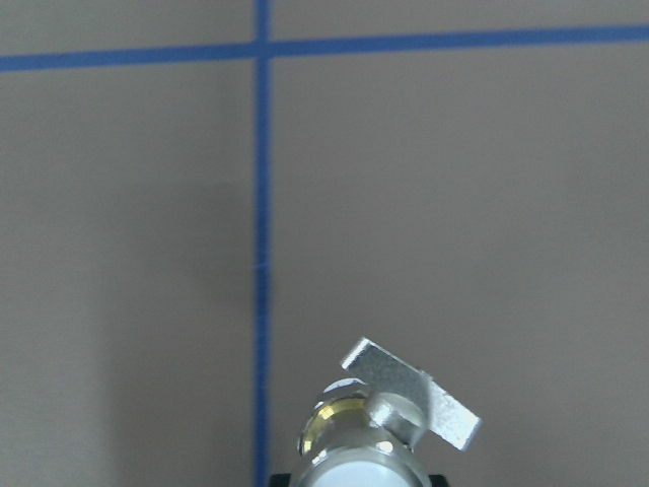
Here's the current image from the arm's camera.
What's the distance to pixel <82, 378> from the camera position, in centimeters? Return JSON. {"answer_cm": 32.3}
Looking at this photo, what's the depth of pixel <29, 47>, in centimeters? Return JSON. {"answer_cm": 31.1}
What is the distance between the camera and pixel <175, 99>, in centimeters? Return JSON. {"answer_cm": 30.8}
